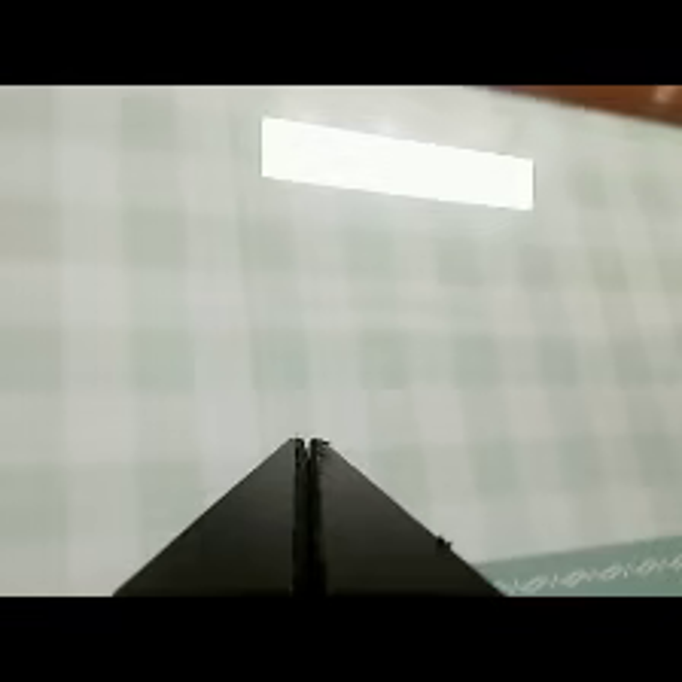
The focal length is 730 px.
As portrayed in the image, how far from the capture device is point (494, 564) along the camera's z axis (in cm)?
49.1

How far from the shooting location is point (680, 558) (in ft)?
1.812

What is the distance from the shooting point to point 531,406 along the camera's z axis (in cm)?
54.3
